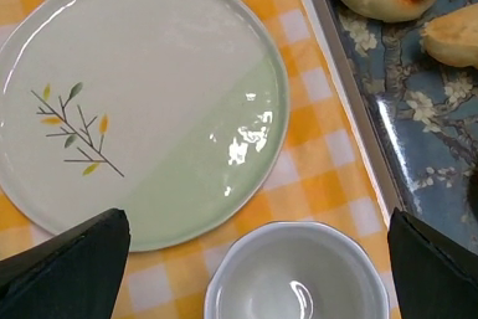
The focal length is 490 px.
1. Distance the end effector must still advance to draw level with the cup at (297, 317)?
Around 1.5 in.
